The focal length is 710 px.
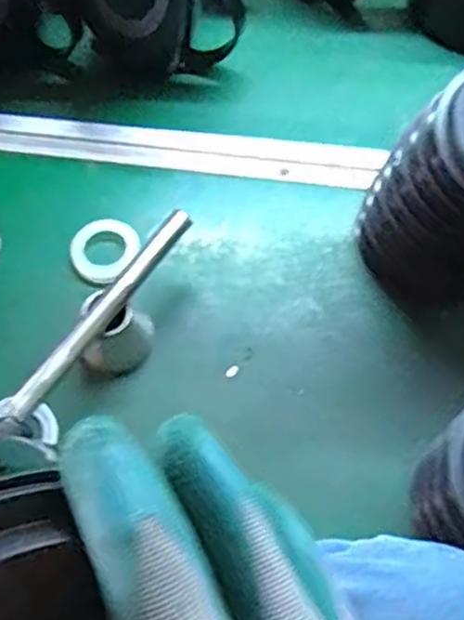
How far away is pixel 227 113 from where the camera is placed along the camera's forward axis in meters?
0.718

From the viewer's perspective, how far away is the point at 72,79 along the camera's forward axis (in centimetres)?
73.5

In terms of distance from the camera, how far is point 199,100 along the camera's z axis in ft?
2.359

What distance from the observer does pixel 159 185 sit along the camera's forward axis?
659 millimetres

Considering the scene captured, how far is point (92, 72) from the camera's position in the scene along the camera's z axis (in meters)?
0.725

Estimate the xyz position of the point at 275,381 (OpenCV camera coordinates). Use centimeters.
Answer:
(3.4, 5.6, 56.6)

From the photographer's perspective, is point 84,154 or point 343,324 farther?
point 84,154

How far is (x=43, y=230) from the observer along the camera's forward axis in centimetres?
66.9

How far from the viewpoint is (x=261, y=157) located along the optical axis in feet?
2.170

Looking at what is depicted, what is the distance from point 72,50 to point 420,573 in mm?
575

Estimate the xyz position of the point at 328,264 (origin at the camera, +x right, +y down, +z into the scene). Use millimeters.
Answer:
(83, -40, 612)

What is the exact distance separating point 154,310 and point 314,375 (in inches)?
5.58

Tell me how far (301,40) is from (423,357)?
1.156 feet

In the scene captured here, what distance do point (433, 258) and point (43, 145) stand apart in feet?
1.226

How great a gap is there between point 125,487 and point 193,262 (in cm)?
47.4

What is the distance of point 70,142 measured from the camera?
66.6 centimetres

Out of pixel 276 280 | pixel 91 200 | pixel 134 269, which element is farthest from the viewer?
pixel 91 200

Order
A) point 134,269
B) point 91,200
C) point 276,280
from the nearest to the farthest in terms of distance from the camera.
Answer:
point 134,269
point 276,280
point 91,200

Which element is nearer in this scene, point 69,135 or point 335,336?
point 335,336

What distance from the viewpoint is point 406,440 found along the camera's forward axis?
1.838 feet

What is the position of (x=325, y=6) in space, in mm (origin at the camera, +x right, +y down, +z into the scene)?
(97, -317, 723)

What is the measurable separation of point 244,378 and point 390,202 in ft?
0.592
